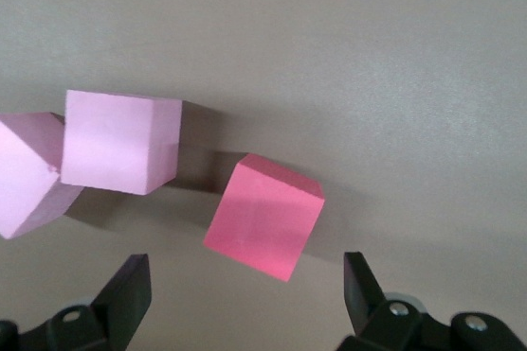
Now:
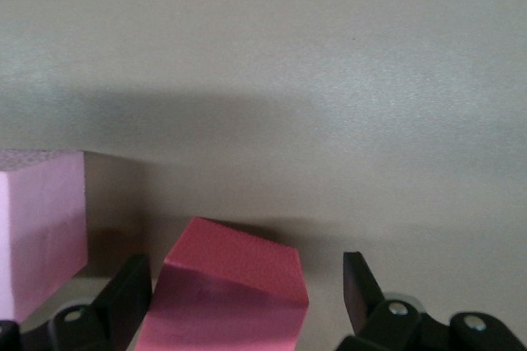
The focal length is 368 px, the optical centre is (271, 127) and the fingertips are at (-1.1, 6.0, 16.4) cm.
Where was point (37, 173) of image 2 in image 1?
[163, 105]
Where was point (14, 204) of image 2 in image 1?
[153, 120]
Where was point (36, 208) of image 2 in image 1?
[160, 128]
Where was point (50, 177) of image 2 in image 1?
[167, 111]
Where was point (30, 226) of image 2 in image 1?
[157, 138]
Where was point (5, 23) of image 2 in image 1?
[140, 8]
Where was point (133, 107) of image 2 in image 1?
[218, 74]
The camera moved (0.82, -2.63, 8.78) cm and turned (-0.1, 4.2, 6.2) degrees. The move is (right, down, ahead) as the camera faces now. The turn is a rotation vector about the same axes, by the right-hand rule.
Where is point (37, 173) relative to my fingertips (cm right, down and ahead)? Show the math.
Match in image 1: (163, 105)
Lens distortion: small
With the camera's turn undone = (163, 105) rotated by (0.1, -4.2, -6.2) degrees = (131, 117)
Parallax in x = 131 - 37 = 94 px
Pixels from centre = 131 - 271 = -140 px
Depth = (focal length * move right - pixels from centre * move ahead) / parallax = (368 * 0.82 - (-140) * 8.78) / 94 = (301.76 - (-1229.2)) / 94 = 1530.96 / 94 = 16.3 cm
Right of the camera = (x - centre x) * depth / focal length = (37 - 271) * 16.3 / 368 = -10.4 cm
Down from the camera = (y - centre y) * depth / focal length = (173 - 127) * 16.3 / 368 = 2.0 cm
Offset = (right, down, depth) - fingertips = (-10.4, 2.0, 16.3) - (-1.1, 6.0, 16.4) = (-9.3, -4.0, -0.1) cm
Between the fingers? no
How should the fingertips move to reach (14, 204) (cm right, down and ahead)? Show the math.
Match in image 1: (153, 120)
Lens distortion: small
With the camera's turn undone = (153, 120) rotated by (0.1, -4.2, -6.2) degrees = (122, 134)
Parallax in x = 122 - 14 = 108 px
Pixels from centre = 122 - 271 = -149 px
Depth = (focal length * move right - pixels from centre * move ahead) / parallax = (368 * 0.82 - (-149) * 8.78) / 108 = (301.76 - (-1308.22)) / 108 = 1609.98 / 108 = 14.9 cm
Right of the camera = (x - centre x) * depth / focal length = (14 - 271) * 14.9 / 368 = -10.4 cm
Down from the camera = (y - centre y) * depth / focal length = (204 - 127) * 14.9 / 368 = 3.1 cm
Offset = (right, down, depth) - fingertips = (-10.4, 3.1, 14.9) - (-1.1, 6.0, 16.4) = (-9.3, -2.9, -1.5) cm
Between the fingers? no
